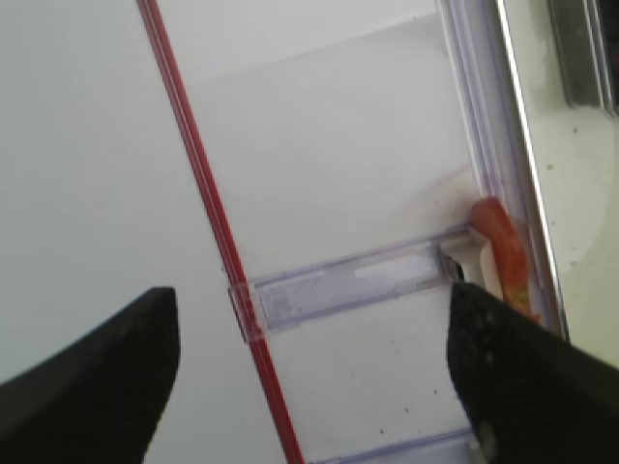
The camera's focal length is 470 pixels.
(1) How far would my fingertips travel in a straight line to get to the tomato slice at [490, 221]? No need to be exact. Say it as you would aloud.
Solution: Six inches.
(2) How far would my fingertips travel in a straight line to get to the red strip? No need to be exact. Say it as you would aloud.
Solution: Seven inches.
